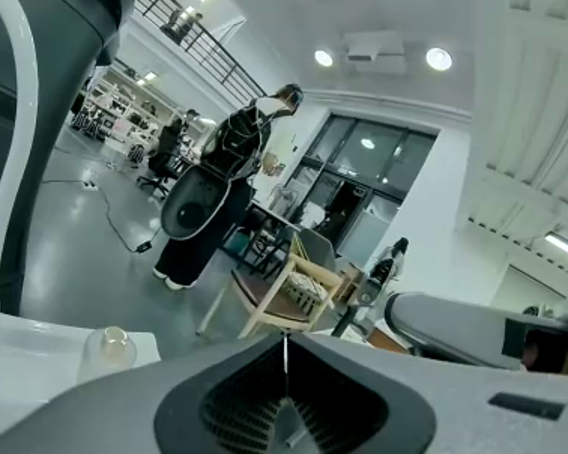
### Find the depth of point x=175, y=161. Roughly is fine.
~318 cm.

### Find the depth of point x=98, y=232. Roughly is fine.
~136 cm.

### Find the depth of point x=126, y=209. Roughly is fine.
~199 cm.

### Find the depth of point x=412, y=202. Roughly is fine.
~407 cm.

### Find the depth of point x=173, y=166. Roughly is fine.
~317 cm.

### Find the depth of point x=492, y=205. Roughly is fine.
~255 cm.

